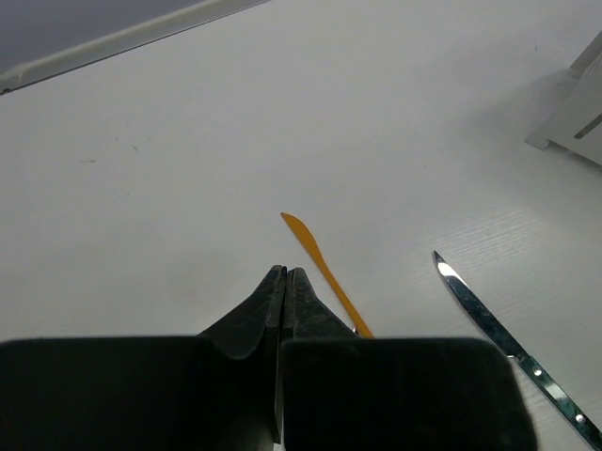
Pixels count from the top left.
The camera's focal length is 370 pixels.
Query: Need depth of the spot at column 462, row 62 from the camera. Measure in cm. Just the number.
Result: 41.0
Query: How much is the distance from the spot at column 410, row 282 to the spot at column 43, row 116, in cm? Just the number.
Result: 45.7
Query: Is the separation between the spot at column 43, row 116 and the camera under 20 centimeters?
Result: no
